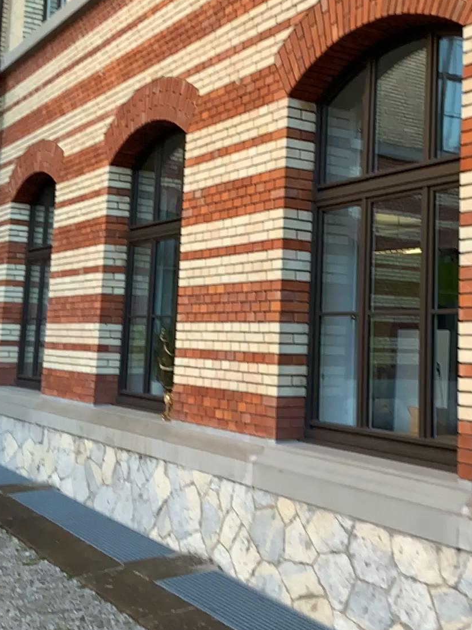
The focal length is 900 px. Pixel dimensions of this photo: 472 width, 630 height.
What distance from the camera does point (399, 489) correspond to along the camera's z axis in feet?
15.9

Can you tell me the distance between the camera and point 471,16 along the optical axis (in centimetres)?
456

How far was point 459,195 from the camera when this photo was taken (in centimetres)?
461

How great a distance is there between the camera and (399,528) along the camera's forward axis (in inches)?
185

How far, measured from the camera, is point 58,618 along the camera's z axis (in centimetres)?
522

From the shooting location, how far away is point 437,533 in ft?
14.8

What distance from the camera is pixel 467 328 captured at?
4544mm
